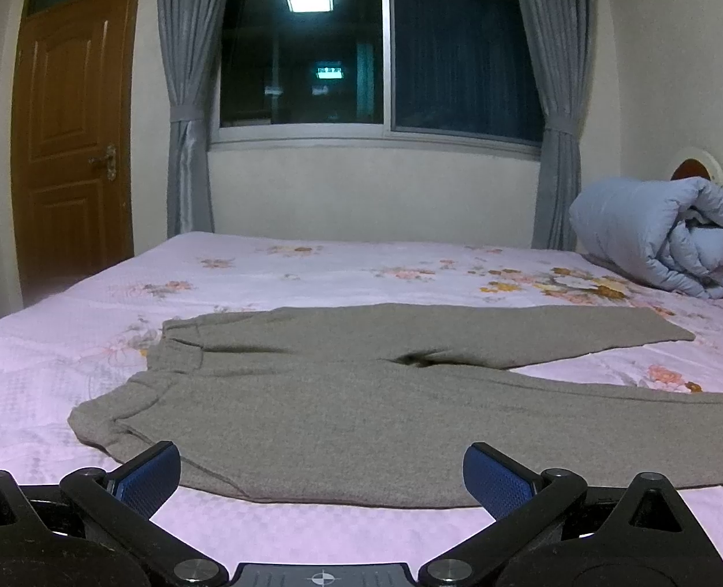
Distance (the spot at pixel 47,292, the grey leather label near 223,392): not in this picture
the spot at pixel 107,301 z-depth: 2.3 ft
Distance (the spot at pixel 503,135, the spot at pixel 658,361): 5.5 ft
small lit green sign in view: true
